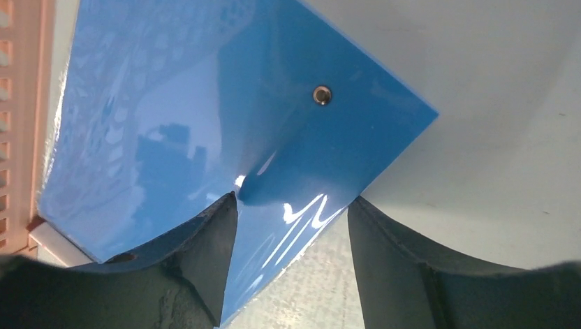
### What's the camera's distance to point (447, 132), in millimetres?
~128 mm

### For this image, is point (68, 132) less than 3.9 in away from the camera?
no

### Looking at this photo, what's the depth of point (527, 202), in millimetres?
~128 mm

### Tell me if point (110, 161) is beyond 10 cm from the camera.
yes

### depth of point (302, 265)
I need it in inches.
~6.9 in

